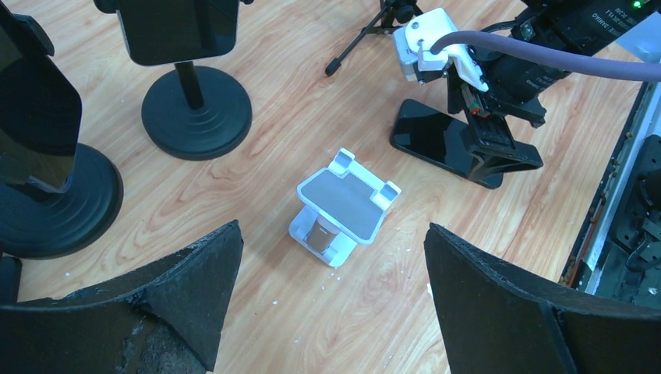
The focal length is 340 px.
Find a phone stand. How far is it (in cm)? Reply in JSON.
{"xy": [348, 198], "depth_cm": 26.5}
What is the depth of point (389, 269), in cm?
35.1
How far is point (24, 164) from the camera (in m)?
0.168
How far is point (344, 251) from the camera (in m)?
0.340
